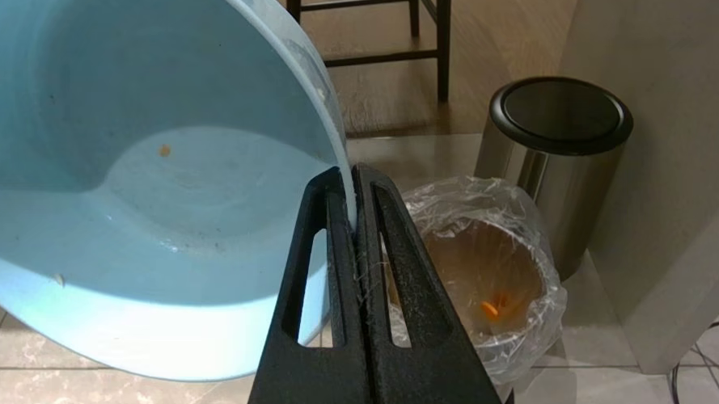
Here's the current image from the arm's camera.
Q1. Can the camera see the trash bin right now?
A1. yes

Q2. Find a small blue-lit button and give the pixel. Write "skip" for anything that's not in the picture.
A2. skip

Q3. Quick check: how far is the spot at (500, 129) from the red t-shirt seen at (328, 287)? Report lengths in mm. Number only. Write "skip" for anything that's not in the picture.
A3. skip

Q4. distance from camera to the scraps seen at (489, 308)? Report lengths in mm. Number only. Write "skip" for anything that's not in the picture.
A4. 748

